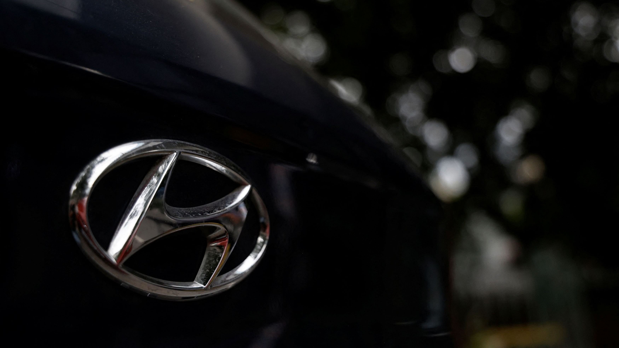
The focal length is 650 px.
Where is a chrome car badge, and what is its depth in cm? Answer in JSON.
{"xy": [169, 219], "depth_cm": 33.4}
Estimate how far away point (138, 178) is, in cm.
33.1
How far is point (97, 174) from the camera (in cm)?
31.6
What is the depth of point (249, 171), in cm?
37.7
